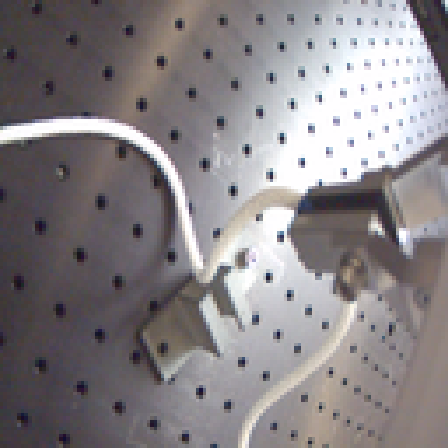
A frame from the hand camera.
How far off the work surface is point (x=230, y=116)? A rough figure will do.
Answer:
about 0 centimetres
